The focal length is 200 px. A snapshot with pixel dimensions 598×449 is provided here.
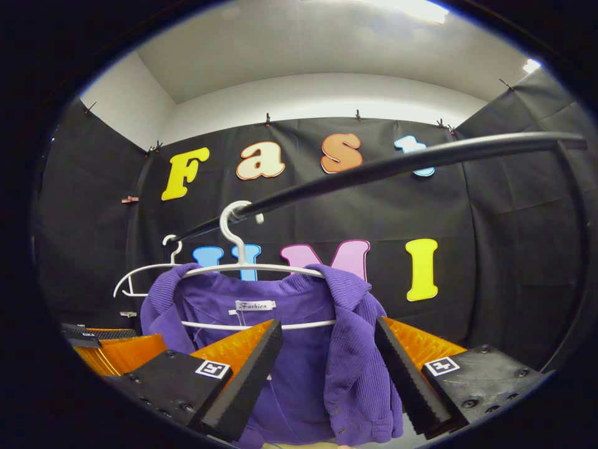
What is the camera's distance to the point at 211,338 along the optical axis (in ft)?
0.722

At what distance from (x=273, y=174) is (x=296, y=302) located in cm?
70.7

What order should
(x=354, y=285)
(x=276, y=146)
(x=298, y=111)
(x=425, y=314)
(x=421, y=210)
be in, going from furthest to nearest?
(x=298, y=111) → (x=276, y=146) → (x=421, y=210) → (x=425, y=314) → (x=354, y=285)

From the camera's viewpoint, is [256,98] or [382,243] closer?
[382,243]

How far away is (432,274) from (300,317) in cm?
67.9

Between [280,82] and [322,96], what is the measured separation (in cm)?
56.5

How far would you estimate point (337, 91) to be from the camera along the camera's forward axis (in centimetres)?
136.8

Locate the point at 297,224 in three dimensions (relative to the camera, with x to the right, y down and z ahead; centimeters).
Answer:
(-0.6, -0.1, 78.0)

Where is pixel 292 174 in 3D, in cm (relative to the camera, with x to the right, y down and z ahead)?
(-3.2, -24.7, 84.4)

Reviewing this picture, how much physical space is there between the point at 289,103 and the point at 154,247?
1.493 m

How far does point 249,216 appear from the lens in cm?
24.2

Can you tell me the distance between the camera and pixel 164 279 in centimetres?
21.0

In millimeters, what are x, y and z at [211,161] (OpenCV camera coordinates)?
(-451, -360, 897)

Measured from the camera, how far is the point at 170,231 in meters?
0.816

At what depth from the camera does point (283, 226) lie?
2.566 feet

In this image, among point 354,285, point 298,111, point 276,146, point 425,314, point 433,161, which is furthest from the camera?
point 298,111

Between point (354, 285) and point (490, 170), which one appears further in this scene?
point (490, 170)

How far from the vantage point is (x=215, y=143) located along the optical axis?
0.931m

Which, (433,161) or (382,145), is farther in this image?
(382,145)

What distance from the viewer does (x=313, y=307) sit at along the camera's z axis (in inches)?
9.90

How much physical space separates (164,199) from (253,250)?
23.62 inches

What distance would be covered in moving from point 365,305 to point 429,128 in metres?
1.259

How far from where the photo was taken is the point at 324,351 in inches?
8.71
